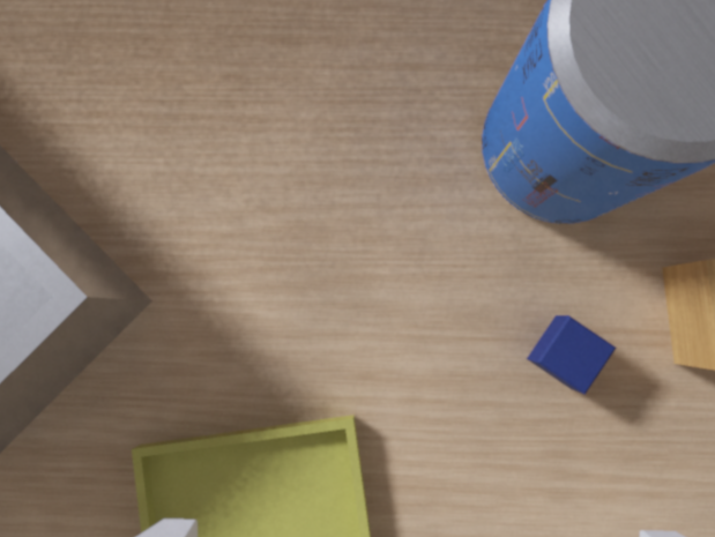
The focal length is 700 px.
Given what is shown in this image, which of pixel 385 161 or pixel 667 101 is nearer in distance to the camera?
pixel 667 101

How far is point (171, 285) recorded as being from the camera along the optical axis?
292 millimetres

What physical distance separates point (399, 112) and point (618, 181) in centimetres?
11.8

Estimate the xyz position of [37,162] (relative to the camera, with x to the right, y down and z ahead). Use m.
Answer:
(-0.136, -0.045, 0.297)

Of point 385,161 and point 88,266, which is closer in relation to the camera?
point 88,266

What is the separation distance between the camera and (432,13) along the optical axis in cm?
29.6

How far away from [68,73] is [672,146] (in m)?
0.244

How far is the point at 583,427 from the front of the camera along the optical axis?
0.282 meters

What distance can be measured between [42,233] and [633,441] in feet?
0.780

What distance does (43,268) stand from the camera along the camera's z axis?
227 mm

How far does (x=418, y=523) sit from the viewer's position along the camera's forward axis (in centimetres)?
28.2

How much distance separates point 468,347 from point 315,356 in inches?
2.46

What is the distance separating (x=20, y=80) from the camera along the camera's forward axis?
300 millimetres

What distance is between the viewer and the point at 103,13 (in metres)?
0.301

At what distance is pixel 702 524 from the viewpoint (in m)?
0.278

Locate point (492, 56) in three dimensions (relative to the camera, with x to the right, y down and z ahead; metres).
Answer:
(0.057, -0.089, 0.294)

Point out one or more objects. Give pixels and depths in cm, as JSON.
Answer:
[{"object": "can", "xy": [609, 103], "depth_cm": 16.8}, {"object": "cube", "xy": [571, 353], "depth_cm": 26.3}]

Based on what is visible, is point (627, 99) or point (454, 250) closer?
point (627, 99)
